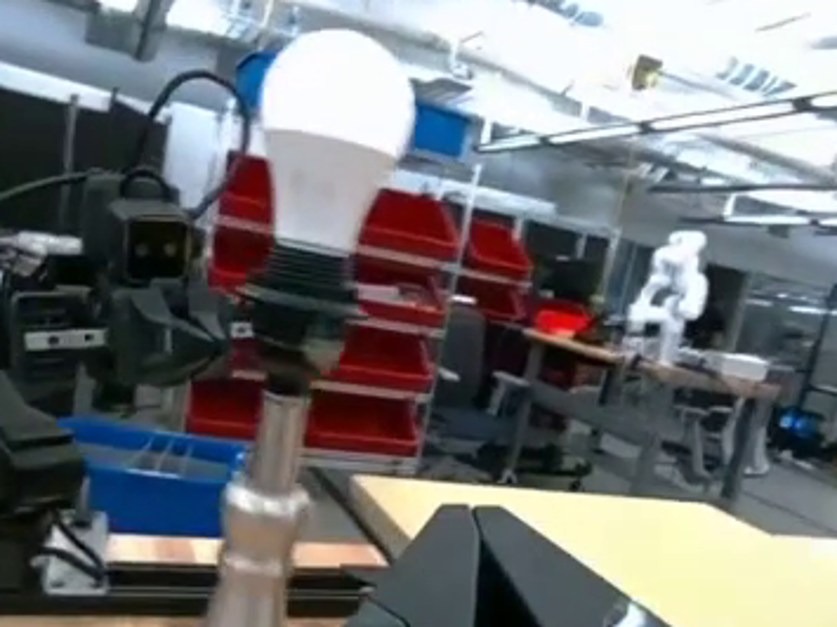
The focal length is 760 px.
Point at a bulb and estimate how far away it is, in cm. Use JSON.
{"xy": [335, 100], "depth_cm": 27.5}
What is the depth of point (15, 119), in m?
3.730
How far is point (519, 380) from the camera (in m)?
4.112
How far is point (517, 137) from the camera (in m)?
5.269
